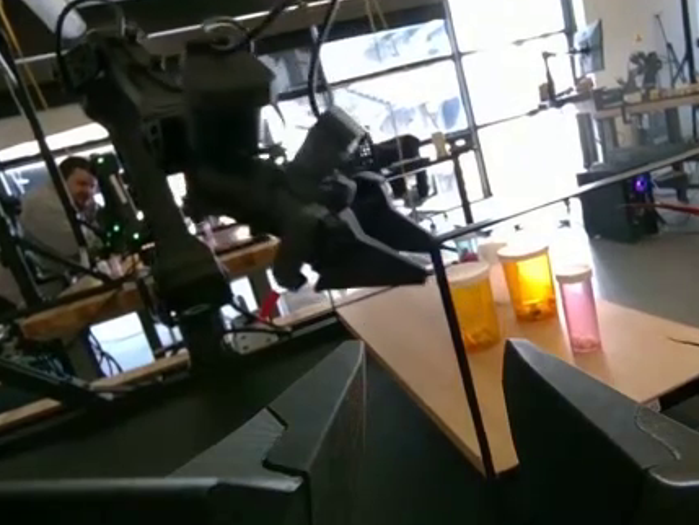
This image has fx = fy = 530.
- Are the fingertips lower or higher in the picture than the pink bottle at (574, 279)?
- lower
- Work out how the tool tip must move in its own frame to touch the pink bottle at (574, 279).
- right by 0.130 m, down by 0.092 m, forward by 0.306 m
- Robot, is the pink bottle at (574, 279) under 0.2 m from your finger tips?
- no
